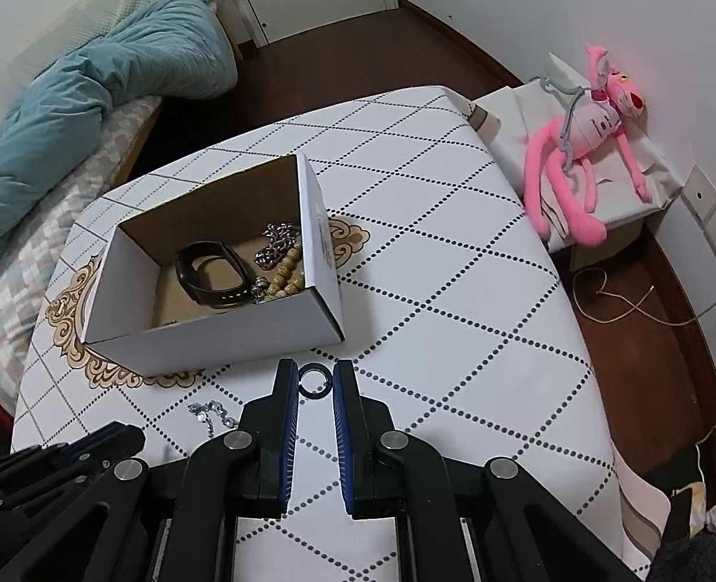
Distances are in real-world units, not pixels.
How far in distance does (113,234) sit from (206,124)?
140.0 cm

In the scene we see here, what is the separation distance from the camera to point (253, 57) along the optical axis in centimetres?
173.0

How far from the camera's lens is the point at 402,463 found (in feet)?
0.229

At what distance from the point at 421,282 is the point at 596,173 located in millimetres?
581

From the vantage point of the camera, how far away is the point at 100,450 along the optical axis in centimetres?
14.9

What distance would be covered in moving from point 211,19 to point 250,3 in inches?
29.56

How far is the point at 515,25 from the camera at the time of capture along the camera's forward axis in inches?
30.49

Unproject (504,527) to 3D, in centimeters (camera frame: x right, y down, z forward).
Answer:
(2.8, 4.3, 5.1)

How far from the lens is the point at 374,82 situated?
1.240m

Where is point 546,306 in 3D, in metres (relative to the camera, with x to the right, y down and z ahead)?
(0.127, 0.011, 0.217)

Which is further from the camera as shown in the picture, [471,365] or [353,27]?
[353,27]

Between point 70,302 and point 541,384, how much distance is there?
0.478m

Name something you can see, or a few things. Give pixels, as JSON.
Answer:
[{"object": "dark ring", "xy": [316, 382]}]

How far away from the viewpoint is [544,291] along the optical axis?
0.223m

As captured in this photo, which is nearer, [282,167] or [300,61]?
[282,167]

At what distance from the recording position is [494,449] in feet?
0.601

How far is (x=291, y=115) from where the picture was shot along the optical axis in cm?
123.4

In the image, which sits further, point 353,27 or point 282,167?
point 353,27
